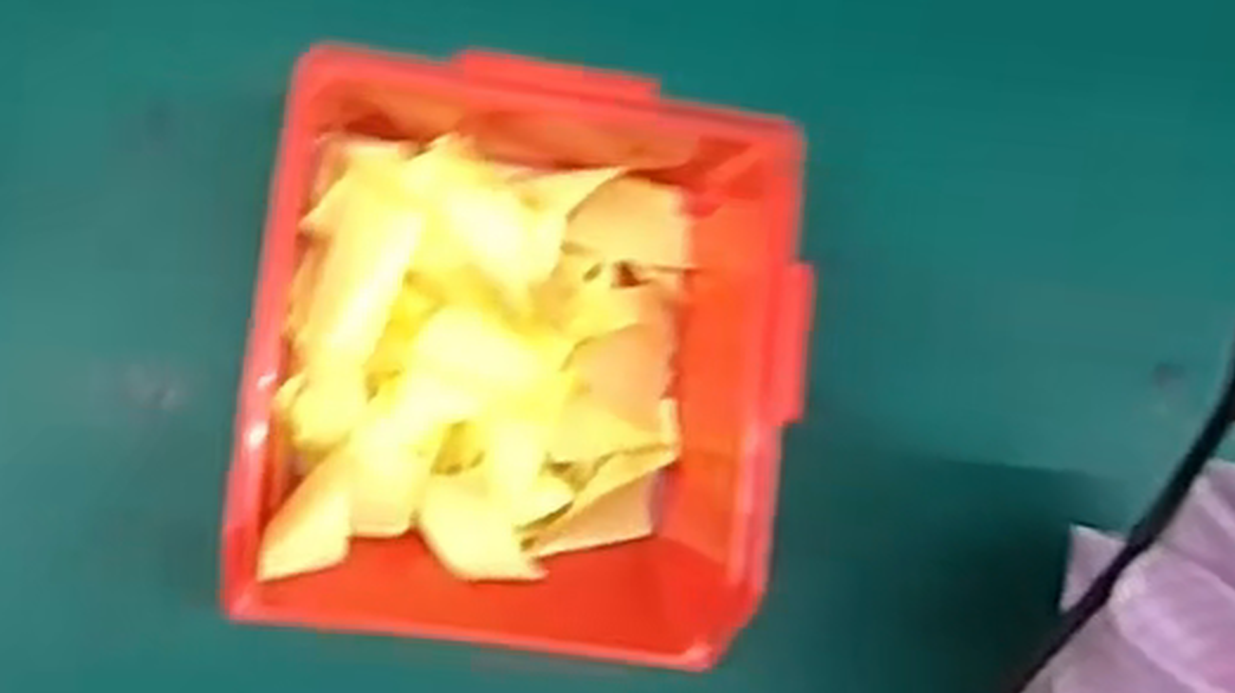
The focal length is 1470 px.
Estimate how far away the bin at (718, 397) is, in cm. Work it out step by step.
Edge pixels: (557, 61), (489, 646)
Actual size: about 14.8 cm
Apparent size = sqrt((557 - 489)^2 + (646 - 61)^2) = 589 px
Depth = focal length * actual size / apparent size = 1470 * 14.8 / 589 = 36.9 cm
